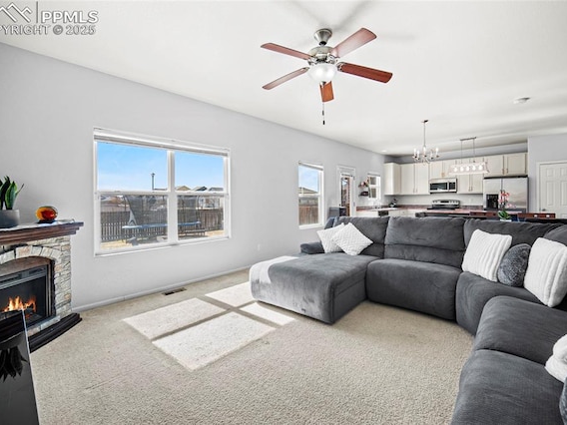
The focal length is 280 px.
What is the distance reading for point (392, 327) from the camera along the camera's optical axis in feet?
8.26

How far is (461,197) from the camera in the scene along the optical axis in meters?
8.19

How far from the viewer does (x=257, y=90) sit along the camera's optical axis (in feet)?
12.2

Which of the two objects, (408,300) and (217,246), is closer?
(408,300)

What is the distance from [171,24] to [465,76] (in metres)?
3.24

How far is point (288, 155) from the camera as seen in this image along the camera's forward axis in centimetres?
558

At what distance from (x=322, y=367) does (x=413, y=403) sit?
60 cm

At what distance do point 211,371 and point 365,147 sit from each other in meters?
7.07

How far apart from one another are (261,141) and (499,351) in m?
4.42

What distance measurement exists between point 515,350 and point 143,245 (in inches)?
146

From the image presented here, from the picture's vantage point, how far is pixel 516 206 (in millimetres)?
6612

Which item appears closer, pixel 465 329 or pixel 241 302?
pixel 465 329

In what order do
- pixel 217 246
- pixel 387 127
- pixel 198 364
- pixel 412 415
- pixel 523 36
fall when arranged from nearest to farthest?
1. pixel 412 415
2. pixel 198 364
3. pixel 523 36
4. pixel 217 246
5. pixel 387 127

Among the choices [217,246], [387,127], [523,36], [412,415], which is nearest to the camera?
[412,415]

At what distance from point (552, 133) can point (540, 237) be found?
5.81 m

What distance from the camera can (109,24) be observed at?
2.35 meters

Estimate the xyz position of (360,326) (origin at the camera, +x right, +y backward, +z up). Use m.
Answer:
(0.71, -2.55, -1.05)

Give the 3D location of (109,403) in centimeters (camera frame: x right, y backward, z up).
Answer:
(-102, -168, -112)

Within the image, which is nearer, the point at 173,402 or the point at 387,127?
the point at 173,402

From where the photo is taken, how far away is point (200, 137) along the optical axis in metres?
4.09

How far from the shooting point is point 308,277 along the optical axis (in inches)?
108

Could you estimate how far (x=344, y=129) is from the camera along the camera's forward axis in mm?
5831

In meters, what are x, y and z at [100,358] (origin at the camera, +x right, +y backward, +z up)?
(-1.37, -2.15, -1.10)
